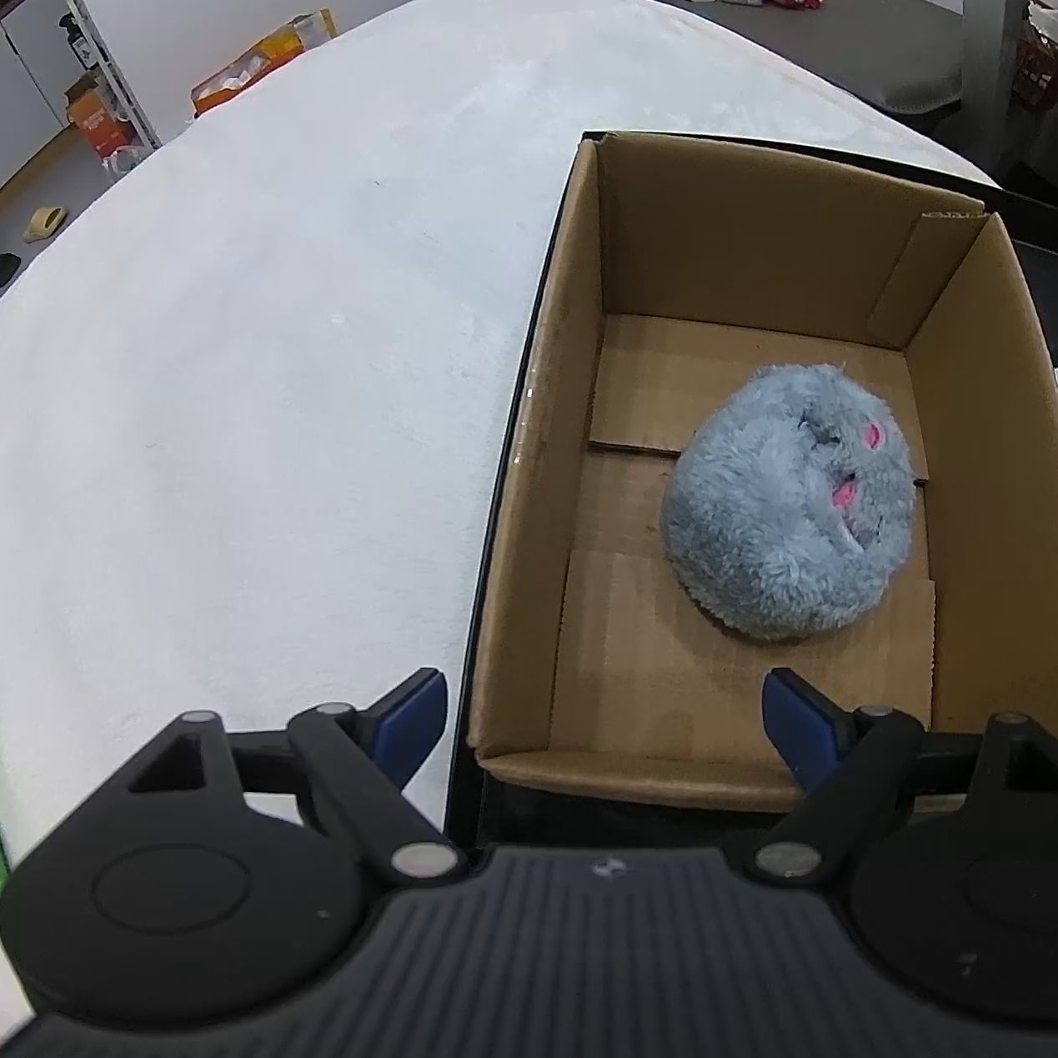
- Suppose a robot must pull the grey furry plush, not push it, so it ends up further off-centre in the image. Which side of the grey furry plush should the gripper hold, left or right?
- Right
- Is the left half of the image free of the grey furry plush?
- Yes
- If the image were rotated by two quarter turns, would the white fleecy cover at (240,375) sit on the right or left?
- Right
